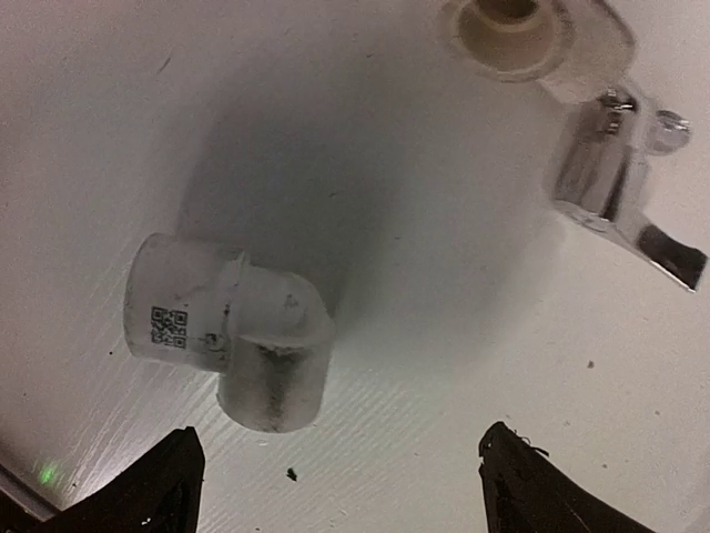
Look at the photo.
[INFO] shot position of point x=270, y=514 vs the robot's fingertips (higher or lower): lower
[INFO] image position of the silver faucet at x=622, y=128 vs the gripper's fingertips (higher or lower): higher
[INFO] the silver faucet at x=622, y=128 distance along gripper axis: 2.0 inches
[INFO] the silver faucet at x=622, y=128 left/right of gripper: right
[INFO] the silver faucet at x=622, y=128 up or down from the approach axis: up
